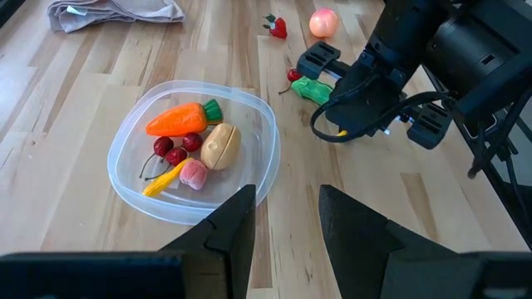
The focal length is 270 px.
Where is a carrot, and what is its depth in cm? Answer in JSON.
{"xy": [189, 117], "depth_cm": 31.9}
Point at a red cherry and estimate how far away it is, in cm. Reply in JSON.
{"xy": [193, 141], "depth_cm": 31.7}
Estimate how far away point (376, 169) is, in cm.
36.5
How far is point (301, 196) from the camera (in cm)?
32.6
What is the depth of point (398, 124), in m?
0.419
